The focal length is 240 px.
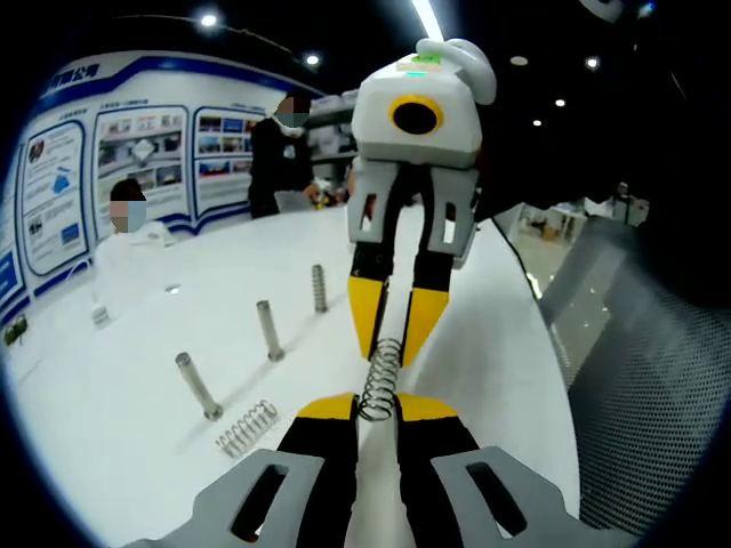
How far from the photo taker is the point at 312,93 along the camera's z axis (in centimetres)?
260.6

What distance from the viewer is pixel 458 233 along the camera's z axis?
0.133m

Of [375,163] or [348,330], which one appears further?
[348,330]

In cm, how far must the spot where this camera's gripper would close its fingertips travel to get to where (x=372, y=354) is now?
2.6

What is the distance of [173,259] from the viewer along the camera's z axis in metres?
0.532

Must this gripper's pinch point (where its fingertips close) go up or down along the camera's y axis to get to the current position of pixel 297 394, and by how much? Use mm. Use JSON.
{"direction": "down", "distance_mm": 31}

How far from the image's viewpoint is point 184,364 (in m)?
0.113

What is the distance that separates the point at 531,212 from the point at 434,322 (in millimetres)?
5196

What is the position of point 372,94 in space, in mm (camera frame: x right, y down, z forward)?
(1, -91, 93)

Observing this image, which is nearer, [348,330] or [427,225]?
[427,225]

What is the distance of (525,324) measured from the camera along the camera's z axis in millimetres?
248

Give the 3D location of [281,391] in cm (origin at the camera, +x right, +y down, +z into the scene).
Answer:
(-7.2, 8.9, 17.1)

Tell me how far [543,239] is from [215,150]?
533.3 cm

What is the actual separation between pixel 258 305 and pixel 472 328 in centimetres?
21.8

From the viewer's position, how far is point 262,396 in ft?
0.534

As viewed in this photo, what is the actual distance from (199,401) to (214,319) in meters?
0.165

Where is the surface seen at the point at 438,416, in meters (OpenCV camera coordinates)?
(0.025, 0.051, 0.079)

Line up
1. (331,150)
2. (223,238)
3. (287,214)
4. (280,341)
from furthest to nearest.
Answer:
(331,150), (287,214), (223,238), (280,341)

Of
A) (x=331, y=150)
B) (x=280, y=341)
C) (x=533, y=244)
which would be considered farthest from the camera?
(x=533, y=244)

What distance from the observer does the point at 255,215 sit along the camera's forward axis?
128.1 cm

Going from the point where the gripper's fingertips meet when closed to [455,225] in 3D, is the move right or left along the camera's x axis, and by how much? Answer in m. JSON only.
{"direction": "right", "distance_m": 0.047}

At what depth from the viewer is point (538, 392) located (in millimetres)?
153

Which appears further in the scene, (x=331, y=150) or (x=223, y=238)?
(x=331, y=150)

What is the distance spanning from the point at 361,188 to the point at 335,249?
0.412 metres

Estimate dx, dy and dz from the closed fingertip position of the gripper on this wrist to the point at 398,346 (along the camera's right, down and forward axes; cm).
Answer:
(1.2, -1.9, 2.4)

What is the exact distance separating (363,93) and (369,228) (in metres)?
0.079

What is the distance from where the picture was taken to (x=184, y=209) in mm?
1590
